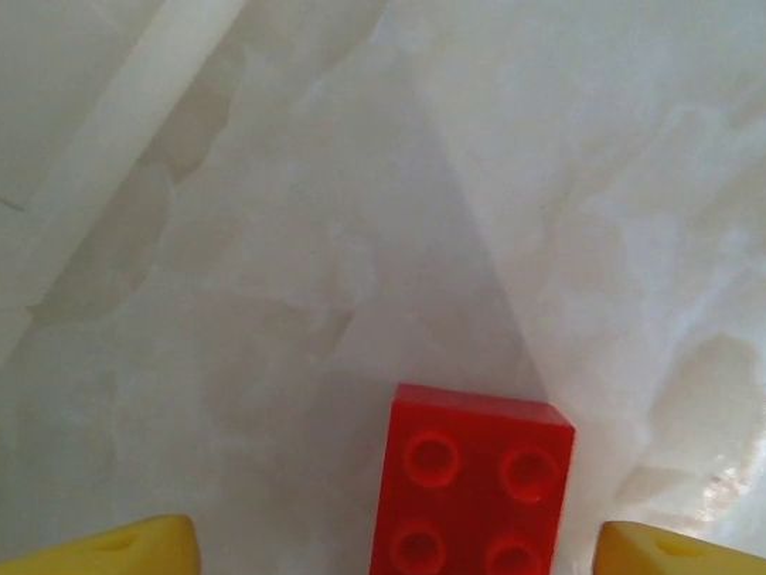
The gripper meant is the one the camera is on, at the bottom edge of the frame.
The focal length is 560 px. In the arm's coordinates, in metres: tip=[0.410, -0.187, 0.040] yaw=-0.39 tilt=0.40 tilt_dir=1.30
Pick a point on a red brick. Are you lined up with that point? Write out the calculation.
Red brick: pixel (465, 560)
Where the gripper would land: (396, 544)
Gap right in the picture: about 0.012 m
Gap up in the picture: about -0.003 m
Picture right, in the arm's axes = (cos(yaw), sin(yaw)) = (cos(-0.39), sin(-0.39)) = (0.925, -0.380)
Picture up, in the arm's axes = (-sin(yaw), cos(yaw)) = (0.380, 0.925)
Move = gap right * picture right + gap up * picture up = 0.012 * (0.925, -0.380) + (-0.003) * (0.380, 0.925) = (0.010, -0.007) m
Target = tip + move = (0.410, -0.187) + (0.010, -0.007) = (0.420, -0.194) m
Length of the move = sqrt(0.010^2 + (-0.007)^2) = 0.012 m
Lined up (within 0.02 m)? 0.012 < 0.02, so yes
